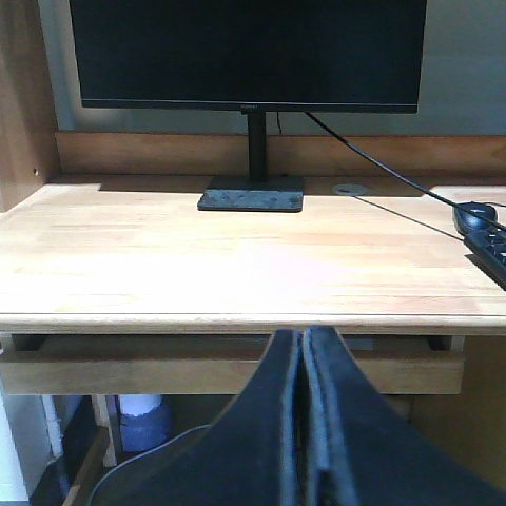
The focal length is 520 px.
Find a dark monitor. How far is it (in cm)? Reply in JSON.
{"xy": [247, 53], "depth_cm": 81.2}
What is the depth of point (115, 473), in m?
1.295
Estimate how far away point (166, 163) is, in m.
1.031
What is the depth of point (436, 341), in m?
0.617
